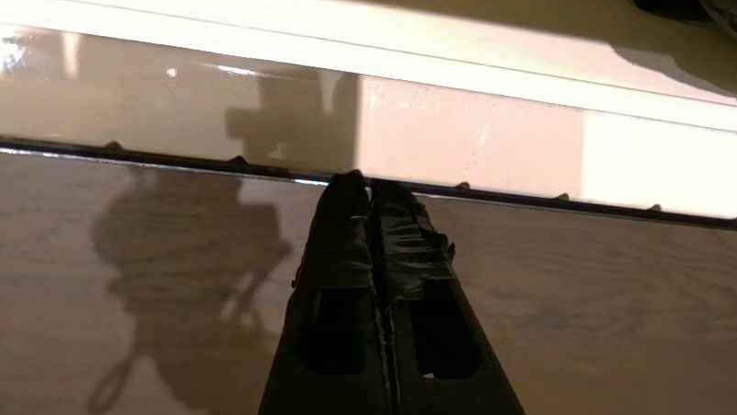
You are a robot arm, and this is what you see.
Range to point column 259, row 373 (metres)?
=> Approximately 0.559 m
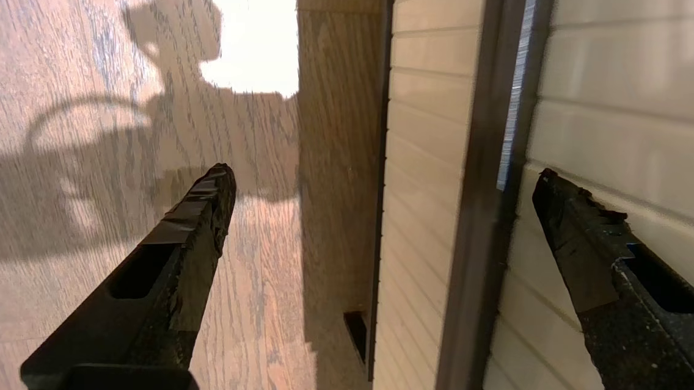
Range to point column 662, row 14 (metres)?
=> Approximately 0.091 m
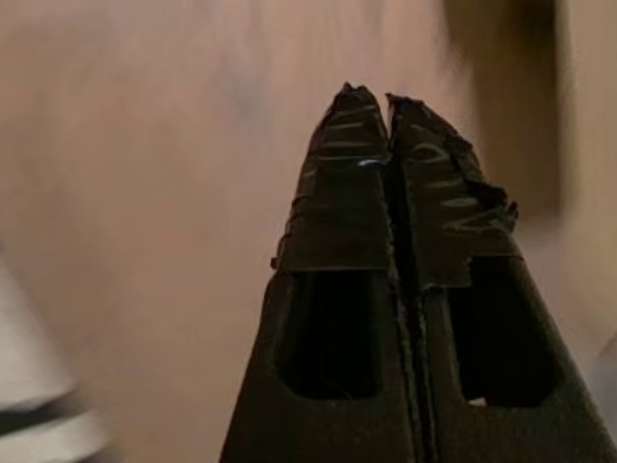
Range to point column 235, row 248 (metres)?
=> Approximately 0.746 m
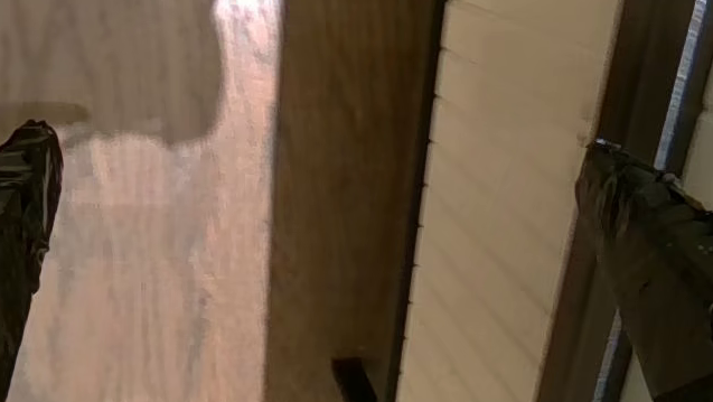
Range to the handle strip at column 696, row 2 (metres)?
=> Approximately 0.161 m
